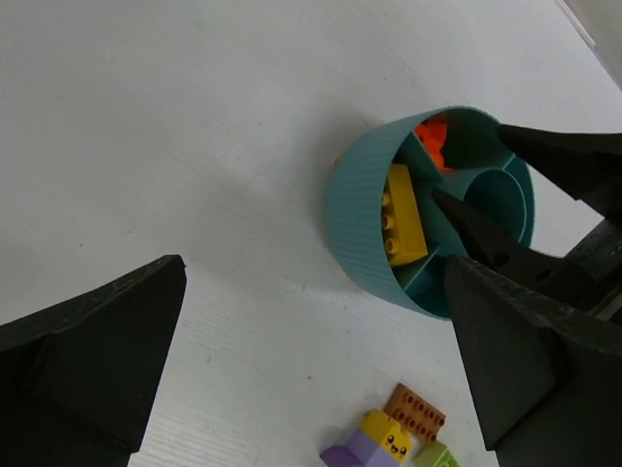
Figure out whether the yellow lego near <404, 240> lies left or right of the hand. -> right
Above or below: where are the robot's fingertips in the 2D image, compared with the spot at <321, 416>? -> above
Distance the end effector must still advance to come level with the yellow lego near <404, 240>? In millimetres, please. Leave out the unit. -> 77
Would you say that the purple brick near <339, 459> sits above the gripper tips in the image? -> no
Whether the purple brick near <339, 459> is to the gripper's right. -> yes
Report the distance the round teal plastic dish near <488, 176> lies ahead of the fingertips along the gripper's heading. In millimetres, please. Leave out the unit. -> 127
